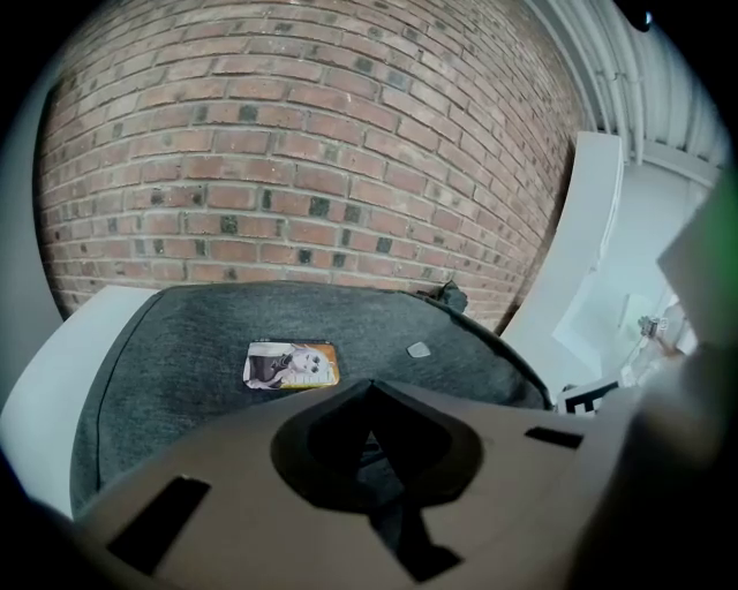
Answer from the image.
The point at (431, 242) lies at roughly 19.2 inches from the camera.
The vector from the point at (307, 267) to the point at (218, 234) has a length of 8.6 inches.
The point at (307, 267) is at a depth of 16.1 inches.
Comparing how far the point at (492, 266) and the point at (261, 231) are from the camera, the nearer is the point at (261, 231).
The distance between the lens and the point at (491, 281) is 27.5 inches.
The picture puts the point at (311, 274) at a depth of 16.6 inches.
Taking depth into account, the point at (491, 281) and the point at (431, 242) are 17.4 inches apart.
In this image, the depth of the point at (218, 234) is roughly 11.8 inches.
